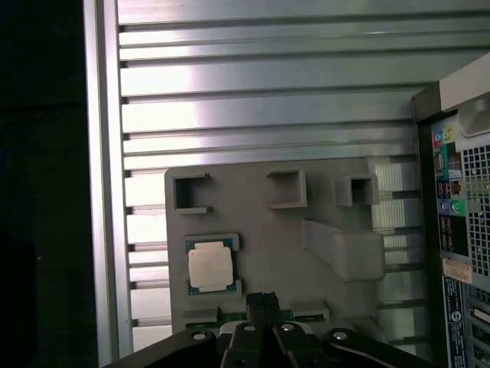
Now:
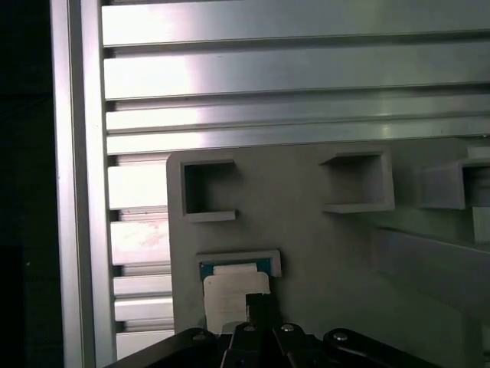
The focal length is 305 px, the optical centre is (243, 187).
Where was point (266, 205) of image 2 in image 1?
[230, 204]
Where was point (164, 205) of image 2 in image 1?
[163, 204]
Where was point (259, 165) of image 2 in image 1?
[226, 177]
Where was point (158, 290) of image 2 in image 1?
[158, 260]
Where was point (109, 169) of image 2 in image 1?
[126, 179]
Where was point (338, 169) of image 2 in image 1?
[280, 179]
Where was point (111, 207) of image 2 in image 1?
[127, 205]
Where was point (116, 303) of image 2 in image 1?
[130, 270]
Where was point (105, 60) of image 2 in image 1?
[122, 106]
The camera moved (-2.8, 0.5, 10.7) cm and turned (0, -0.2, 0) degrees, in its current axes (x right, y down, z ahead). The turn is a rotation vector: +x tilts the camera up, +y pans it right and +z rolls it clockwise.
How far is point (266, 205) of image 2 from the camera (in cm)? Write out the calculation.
Same point in image 1: (230, 204)
Lens distortion: small
Without the rotation = (230, 204) rotated by (0, 0.2, 0) degrees = (231, 204)
Disparity in x = 231 - 266 = -35 px
Pixels from centre = 231 - 243 = -12 px
Depth = (focal length * move right - pixels from centre * move ahead) / disparity = (305 * (-2.8) - (-12) * 10.7) / (-35) = (-854 - (-128.4)) / (-35) = -725.6 / (-35) = 20.7 cm
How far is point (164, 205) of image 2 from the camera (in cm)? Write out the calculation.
Same point in image 1: (163, 204)
Lens distortion: small
Without the rotation = (163, 204) rotated by (0, 0.2, 0) degrees = (164, 204)
Disparity in y = 204 - 205 = -1 px, too small to triangulate
Estimated depth ≈ 22.1 cm
